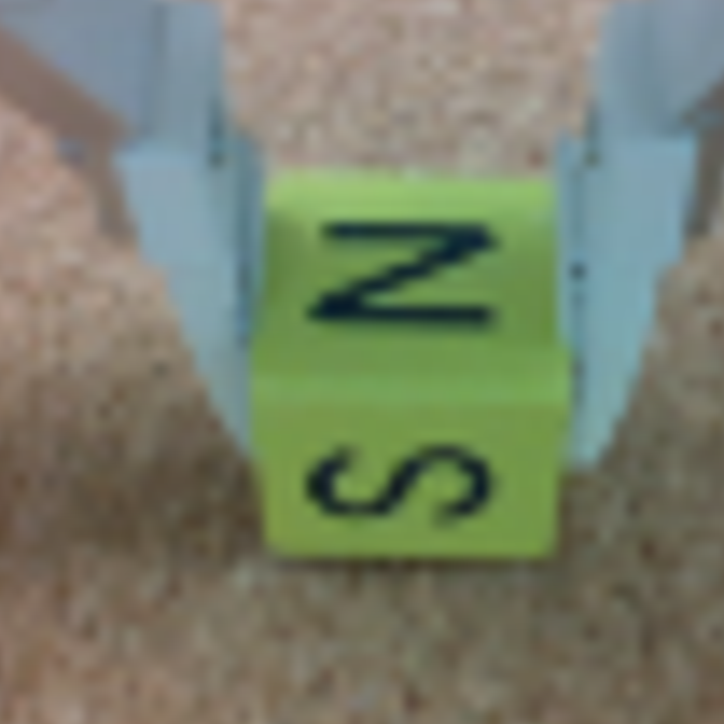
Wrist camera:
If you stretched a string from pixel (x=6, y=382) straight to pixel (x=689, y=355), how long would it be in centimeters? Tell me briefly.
The distance separating pixel (x=6, y=382) and pixel (x=689, y=355) is roughly 10.3 cm.
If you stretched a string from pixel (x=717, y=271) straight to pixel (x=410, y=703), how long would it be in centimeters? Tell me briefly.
The distance separating pixel (x=717, y=271) and pixel (x=410, y=703) is roughly 8.9 cm.
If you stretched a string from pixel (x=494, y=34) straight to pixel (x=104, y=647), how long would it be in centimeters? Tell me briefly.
The distance separating pixel (x=494, y=34) and pixel (x=104, y=647) is roughly 12.7 cm.
